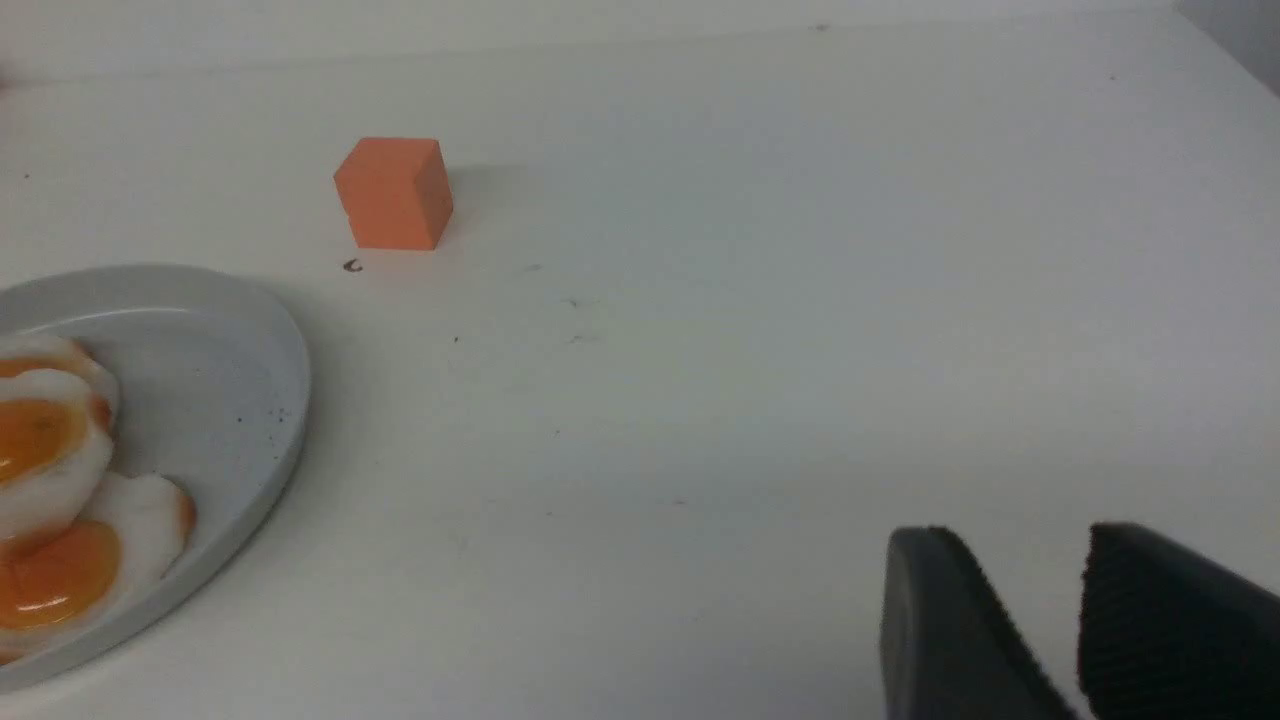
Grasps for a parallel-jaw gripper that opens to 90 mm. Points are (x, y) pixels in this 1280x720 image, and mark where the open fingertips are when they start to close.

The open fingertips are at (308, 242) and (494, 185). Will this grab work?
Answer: Yes

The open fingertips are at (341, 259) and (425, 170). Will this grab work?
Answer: Yes

